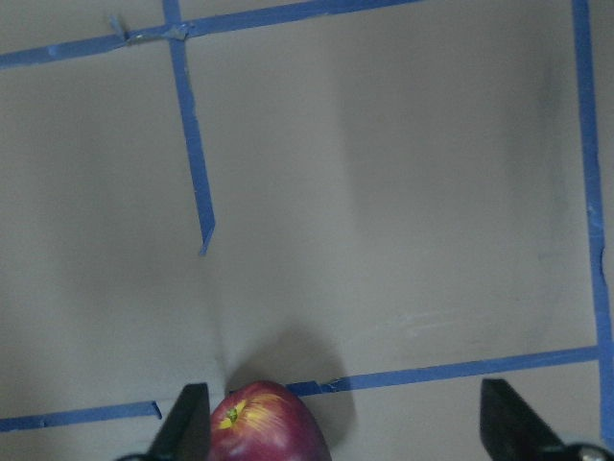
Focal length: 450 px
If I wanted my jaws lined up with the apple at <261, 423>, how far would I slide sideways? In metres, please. 0.040 metres left.
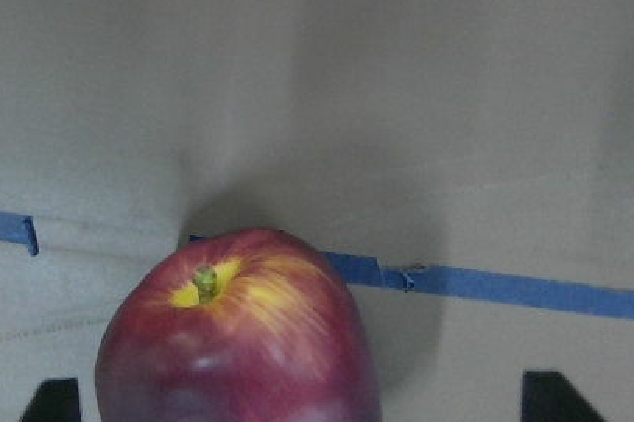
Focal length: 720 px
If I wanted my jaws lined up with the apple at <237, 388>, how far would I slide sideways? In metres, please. 0.013 metres left.
